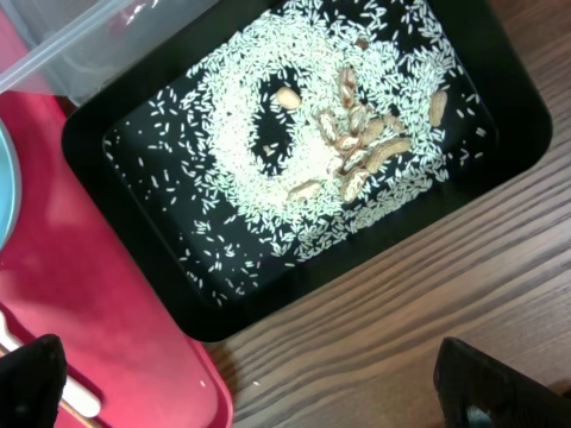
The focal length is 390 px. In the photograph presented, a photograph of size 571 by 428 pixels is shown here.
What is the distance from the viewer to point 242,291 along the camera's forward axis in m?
0.302

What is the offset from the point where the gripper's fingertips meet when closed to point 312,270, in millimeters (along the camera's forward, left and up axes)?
(195, -28, -7)

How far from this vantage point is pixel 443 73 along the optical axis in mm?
272

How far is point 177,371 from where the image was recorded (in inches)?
12.43

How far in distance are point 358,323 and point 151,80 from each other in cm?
23.8

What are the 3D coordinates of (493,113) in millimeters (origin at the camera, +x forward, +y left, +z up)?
(274, -140, 68)

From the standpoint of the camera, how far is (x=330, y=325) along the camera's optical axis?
307 mm

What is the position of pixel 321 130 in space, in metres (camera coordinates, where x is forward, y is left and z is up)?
(0.275, -0.025, 0.059)

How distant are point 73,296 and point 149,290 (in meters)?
0.067

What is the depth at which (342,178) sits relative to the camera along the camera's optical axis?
0.284 metres

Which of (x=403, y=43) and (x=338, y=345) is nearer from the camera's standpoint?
(x=403, y=43)

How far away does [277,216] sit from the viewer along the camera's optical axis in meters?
0.291

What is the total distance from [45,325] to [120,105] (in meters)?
0.200

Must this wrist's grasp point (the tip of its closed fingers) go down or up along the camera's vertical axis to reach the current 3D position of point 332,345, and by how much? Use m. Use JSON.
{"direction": "down", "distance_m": 0.069}

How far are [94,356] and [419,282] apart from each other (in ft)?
0.894

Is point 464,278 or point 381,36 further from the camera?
point 464,278

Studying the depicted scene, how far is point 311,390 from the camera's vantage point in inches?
12.47

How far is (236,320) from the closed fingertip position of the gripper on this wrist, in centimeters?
19.9

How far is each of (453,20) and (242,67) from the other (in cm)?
14.1

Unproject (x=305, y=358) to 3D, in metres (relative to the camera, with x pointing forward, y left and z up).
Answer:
(0.312, -0.015, -0.116)

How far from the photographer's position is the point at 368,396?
12.45 inches

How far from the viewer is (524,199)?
287 millimetres

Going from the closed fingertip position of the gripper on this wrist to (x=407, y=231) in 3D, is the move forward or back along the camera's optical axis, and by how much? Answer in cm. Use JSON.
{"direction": "forward", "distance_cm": 16.9}

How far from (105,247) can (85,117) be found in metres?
0.106

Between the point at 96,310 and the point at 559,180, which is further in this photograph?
the point at 96,310
